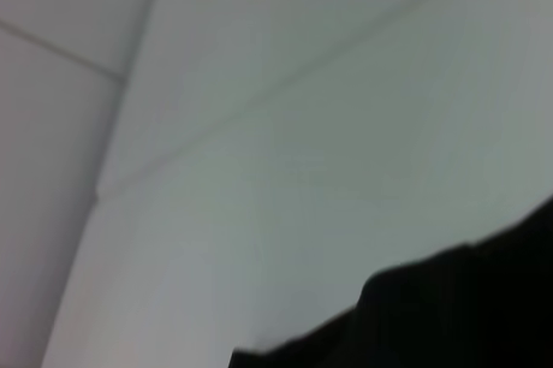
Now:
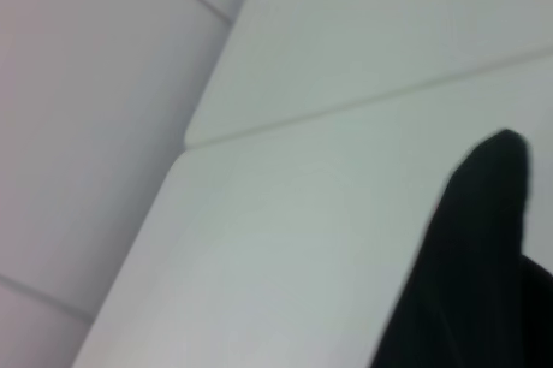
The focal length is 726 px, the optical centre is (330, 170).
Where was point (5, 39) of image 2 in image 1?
out of view
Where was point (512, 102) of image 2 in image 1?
[346, 97]
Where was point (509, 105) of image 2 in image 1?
[344, 100]
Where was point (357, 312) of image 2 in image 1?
[247, 312]
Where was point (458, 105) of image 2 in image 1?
[309, 111]
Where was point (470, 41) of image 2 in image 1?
[314, 56]
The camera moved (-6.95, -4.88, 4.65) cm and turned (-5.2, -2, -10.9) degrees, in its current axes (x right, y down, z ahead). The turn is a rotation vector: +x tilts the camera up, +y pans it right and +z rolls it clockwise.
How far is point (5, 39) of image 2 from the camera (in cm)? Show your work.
Same point in image 1: out of view, so can't triangulate
Depth: about 82.0 cm
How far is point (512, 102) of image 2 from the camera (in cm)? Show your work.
Same point in image 1: (346, 97)
Lens distortion: small
With the camera's turn undone = (346, 97) rotated by (5.2, 2, 10.9) degrees = (392, 37)
Parallax in x = 392 - 512 = -120 px
Pixels from centre = 392 - 330 = 62 px
Depth = (focal length * move right - pixels from centre * move ahead) / parallax = (726 * (-6.95) - 62 * 4.65) / (-120) = (-5045.7 - 288.3) / (-120) = -5334 / (-120) = 44.5 cm
